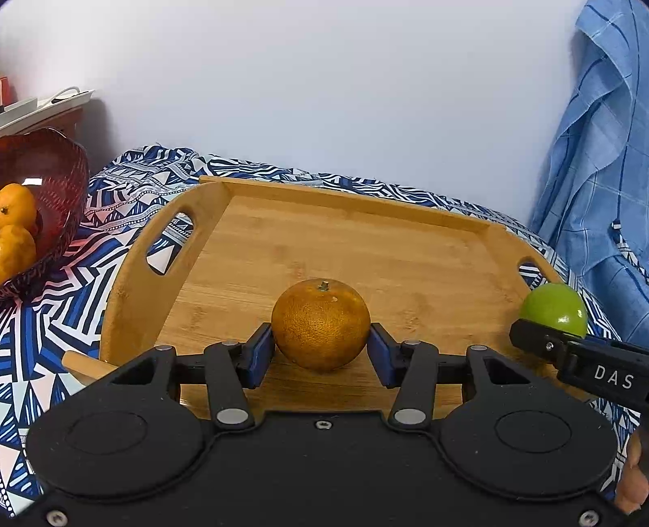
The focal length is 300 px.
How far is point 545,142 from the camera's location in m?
0.476

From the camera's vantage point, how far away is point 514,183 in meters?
0.537

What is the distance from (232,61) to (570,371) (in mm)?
565

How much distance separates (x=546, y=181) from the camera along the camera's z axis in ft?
1.736

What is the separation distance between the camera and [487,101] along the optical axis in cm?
44.3

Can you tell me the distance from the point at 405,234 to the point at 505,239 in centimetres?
12.9

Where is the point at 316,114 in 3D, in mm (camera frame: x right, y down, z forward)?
(-9, -239, 473)

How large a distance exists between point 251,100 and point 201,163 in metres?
0.137

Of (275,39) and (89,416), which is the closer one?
(89,416)

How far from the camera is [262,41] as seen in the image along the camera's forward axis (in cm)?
39.6

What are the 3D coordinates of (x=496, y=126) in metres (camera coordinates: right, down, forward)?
(0.331, -0.246, 0.469)

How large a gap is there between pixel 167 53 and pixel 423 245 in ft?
1.697

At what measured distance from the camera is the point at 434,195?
1.657 ft

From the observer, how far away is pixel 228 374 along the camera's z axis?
0.263 feet

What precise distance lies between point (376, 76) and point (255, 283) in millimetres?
408

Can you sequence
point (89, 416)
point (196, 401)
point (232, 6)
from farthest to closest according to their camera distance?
point (232, 6)
point (196, 401)
point (89, 416)

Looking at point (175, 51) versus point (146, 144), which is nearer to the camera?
point (175, 51)

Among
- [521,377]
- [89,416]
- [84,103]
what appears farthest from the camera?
[84,103]

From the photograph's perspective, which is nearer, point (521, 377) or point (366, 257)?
point (521, 377)

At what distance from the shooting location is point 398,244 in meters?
0.291

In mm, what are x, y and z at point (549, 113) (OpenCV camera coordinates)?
(466, -291, 439)

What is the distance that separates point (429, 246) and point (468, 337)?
0.395ft

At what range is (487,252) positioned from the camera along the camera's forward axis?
31.5cm
